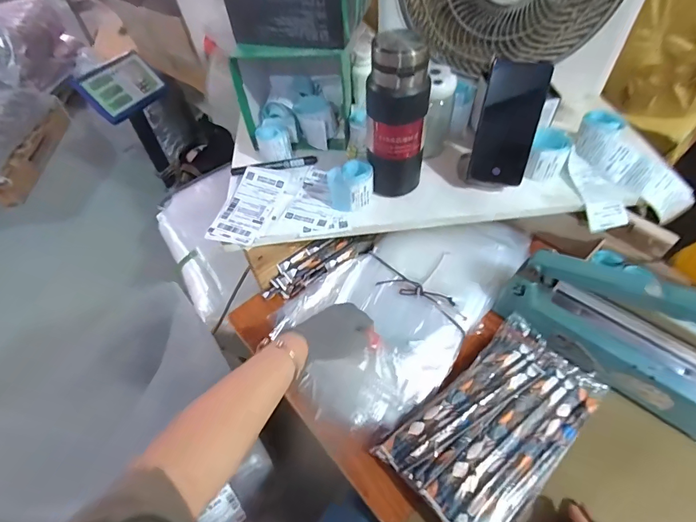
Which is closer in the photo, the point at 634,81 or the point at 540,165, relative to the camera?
the point at 540,165

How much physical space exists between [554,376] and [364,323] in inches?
9.84

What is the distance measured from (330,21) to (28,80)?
1.87 metres

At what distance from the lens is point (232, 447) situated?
1.136ft

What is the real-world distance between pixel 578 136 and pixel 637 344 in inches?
12.97

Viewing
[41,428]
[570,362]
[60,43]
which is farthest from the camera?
[60,43]

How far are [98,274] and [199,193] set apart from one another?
0.96 metres

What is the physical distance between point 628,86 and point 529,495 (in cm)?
75.2

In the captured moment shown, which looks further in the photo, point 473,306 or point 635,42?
point 635,42

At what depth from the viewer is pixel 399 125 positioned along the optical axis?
1.629 ft

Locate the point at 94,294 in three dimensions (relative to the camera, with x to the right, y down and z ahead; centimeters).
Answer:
(-117.3, 15.5, 177.3)

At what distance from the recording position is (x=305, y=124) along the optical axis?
25.82 inches

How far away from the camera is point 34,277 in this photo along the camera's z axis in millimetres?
1628

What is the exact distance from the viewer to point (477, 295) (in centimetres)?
58.4

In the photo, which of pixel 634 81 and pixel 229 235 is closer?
pixel 229 235

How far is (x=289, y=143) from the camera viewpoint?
2.089 feet

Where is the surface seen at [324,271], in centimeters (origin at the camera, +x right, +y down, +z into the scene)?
(-3.8, 1.7, 63.5)

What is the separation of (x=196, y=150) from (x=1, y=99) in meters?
0.94

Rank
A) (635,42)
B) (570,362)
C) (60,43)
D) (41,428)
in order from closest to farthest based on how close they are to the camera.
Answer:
(570,362)
(635,42)
(41,428)
(60,43)

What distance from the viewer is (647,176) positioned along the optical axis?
0.56 meters

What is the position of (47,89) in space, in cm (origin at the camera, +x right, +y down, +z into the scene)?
(-138.7, -79.2, 177.3)

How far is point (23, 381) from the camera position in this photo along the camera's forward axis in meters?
1.53

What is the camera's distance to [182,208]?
1.08m
